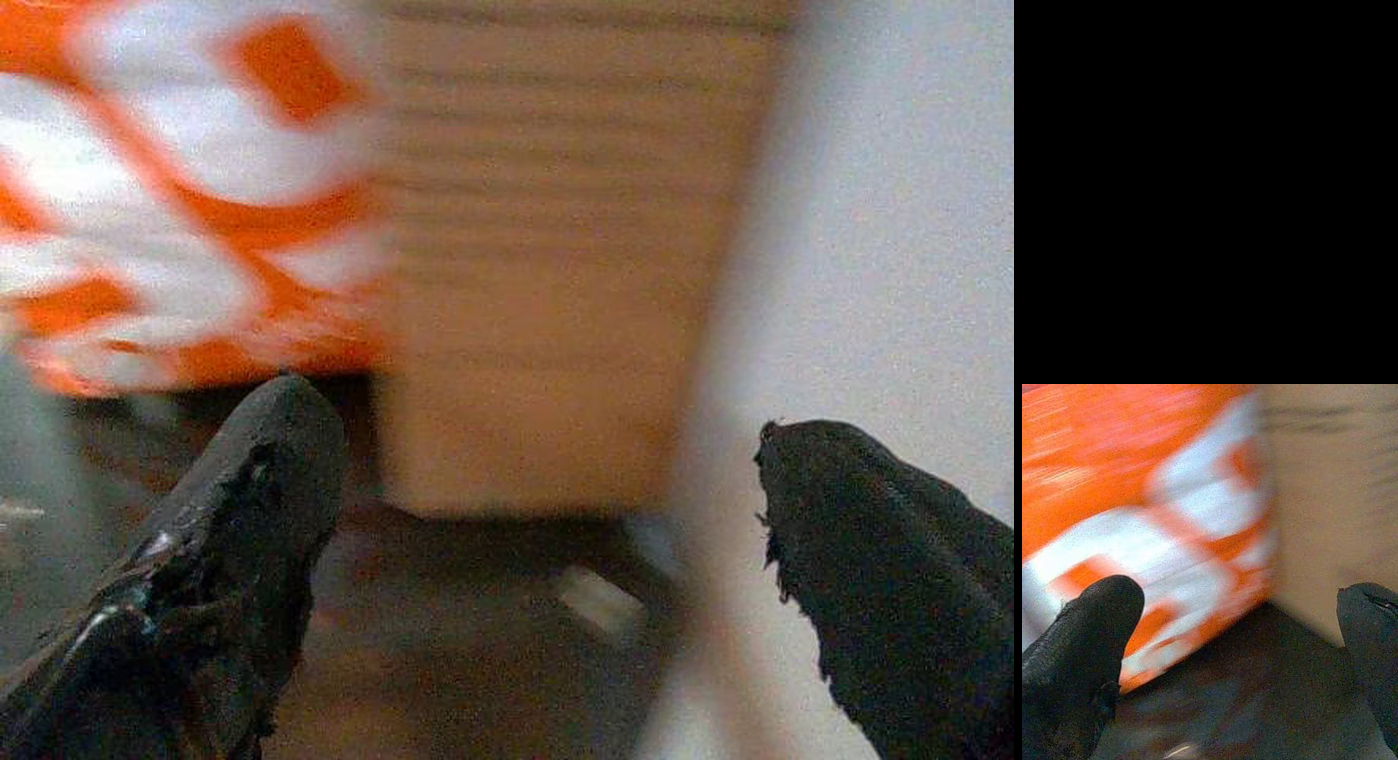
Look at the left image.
Q1. Compute the depth of pixel (x=1002, y=592) in camera coordinates. (Unit: millimeters)
A1. about 60 mm

Q2. Say which is nearer to the lens: pixel (x=821, y=245) or pixel (x=149, y=310).
A2. pixel (x=821, y=245)

Q3. Between pixel (x=214, y=361) and pixel (x=752, y=261), which is further from where the shot was taken?
A3. pixel (x=214, y=361)

